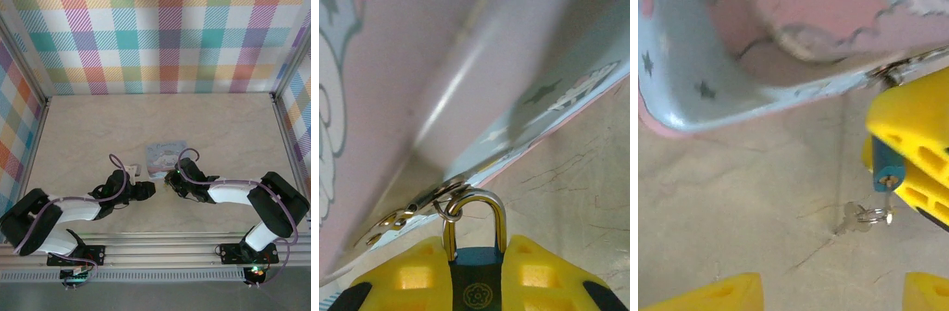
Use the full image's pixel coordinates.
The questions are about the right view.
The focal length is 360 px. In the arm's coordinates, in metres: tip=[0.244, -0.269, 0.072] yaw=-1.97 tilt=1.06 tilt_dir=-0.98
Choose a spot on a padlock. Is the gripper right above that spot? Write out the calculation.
Padlock: at (888, 174)
Where the gripper would land: (728, 292)
Gap right in the picture ≈ 0.040 m
Gap up in the picture ≈ 0.043 m
Picture right, in the arm's axes = (cos(yaw), sin(yaw)) = (cos(-1.97), sin(-1.97)) = (-0.389, -0.921)
Picture up, in the arm's axes = (-sin(yaw), cos(yaw)) = (0.921, -0.389)
Move = gap right * picture right + gap up * picture up = 0.040 * (-0.389, -0.921) + 0.043 * (0.921, -0.389) = (0.024, -0.054) m
Goal = tip + move = (0.244, -0.269) + (0.024, -0.054) = (0.268, -0.323) m
Length of the move = sqrt(0.024^2 + (-0.054)^2) = 0.059 m
Lined up (within 0.02 m)? 0.059 >= 0.02, so no
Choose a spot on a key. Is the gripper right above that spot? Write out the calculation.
Key: at (855, 215)
Where the gripper would land: (728, 292)
Gap right in the picture ≈ 0.063 m
Gap up in the picture ≈ 0.036 m
Picture right, in the arm's axes = (cos(yaw), sin(yaw)) = (cos(-1.97), sin(-1.97)) = (-0.389, -0.921)
Picture up, in the arm's axes = (-sin(yaw), cos(yaw)) = (0.921, -0.389)
Move = gap right * picture right + gap up * picture up = 0.063 * (-0.389, -0.921) + 0.036 * (0.921, -0.389) = (0.009, -0.072) m
Goal = tip + move = (0.244, -0.269) + (0.009, -0.072) = (0.253, -0.341) m
Length of the move = sqrt(0.009^2 + (-0.072)^2) = 0.073 m
Lined up (within 0.02 m)? 0.073 >= 0.02, so no
